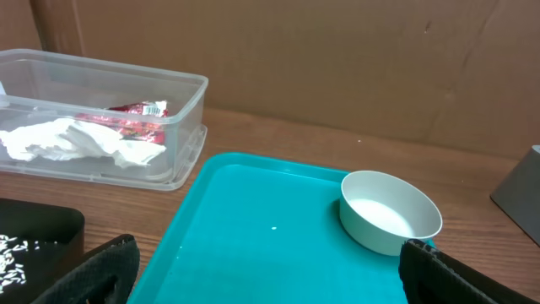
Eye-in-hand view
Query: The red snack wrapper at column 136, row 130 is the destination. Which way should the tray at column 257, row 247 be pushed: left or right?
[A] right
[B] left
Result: B
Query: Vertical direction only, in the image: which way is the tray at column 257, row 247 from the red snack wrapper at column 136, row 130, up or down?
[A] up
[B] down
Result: B
